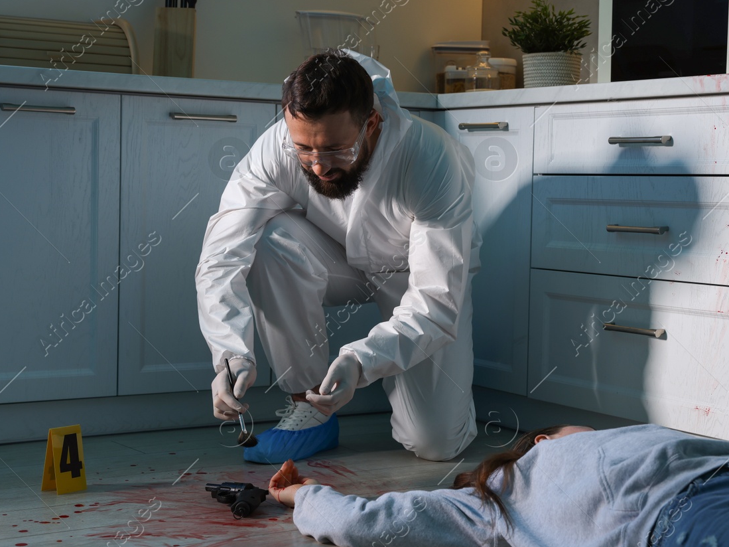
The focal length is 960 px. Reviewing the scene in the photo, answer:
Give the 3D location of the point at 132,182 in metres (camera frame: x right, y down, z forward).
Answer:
(-0.56, -0.22, 2.33)

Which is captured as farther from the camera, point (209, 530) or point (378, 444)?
point (378, 444)

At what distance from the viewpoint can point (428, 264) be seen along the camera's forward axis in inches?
76.1

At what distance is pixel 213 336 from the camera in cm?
183

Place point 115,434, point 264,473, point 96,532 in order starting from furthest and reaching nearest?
point 115,434
point 264,473
point 96,532

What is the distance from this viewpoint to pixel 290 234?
2.16 metres

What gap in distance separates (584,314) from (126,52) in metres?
1.38

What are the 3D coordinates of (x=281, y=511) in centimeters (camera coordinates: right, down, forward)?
(-15, 44, 175)

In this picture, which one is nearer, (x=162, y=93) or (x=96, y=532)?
(x=96, y=532)

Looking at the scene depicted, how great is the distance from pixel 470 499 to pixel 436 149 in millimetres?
815

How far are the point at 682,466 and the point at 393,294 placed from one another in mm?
1033

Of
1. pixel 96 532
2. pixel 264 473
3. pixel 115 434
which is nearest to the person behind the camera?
pixel 96 532

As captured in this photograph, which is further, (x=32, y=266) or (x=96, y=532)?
(x=32, y=266)

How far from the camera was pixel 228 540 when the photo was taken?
1.59m

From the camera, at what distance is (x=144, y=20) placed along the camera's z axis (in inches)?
108

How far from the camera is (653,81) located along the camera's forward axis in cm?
212

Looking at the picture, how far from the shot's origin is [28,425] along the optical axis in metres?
2.27

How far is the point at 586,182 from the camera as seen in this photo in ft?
7.45

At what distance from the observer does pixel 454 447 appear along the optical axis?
7.12ft

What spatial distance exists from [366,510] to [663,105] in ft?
3.80

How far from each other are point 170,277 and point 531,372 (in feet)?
3.07

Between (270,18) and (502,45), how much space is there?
807 mm

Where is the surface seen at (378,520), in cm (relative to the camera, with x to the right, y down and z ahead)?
(2, 39, 150)
